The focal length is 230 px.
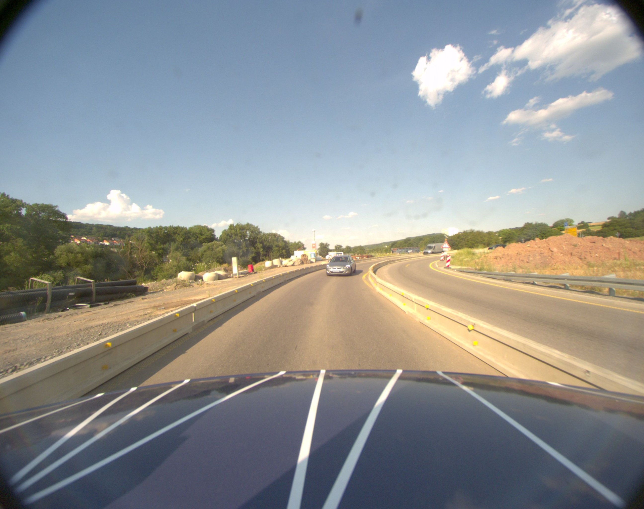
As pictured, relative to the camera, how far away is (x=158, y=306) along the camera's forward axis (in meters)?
10.5

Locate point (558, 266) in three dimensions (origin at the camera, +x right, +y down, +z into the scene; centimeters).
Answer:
(1960, 78, 1886)

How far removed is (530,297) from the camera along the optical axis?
821cm

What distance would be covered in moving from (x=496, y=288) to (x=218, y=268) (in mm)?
22412

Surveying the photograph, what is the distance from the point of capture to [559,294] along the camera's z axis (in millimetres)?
7935

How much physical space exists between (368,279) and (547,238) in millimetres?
31175

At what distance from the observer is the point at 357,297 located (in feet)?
28.4

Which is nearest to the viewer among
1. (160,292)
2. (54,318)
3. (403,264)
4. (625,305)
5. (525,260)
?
(625,305)

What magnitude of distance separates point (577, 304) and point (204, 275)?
2353 centimetres

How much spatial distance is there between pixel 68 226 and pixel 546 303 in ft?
397

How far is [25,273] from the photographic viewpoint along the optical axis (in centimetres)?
6508

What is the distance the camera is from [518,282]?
33.3 feet

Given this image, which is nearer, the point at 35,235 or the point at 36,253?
the point at 36,253

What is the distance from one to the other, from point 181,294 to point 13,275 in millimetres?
93712

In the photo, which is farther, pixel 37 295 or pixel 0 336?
pixel 37 295

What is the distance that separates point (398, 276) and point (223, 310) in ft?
41.7

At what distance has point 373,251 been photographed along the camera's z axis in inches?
1697

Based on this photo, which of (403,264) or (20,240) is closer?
(403,264)

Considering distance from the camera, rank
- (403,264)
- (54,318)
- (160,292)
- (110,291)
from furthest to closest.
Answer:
1. (403,264)
2. (160,292)
3. (110,291)
4. (54,318)

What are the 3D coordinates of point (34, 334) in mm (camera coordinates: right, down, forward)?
(-8784, 2347, 6884)

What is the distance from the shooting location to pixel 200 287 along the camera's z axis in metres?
16.0

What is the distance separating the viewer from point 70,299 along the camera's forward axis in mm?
10651

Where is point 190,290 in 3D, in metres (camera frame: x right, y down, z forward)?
(-8.94, 2.22, 15.20)
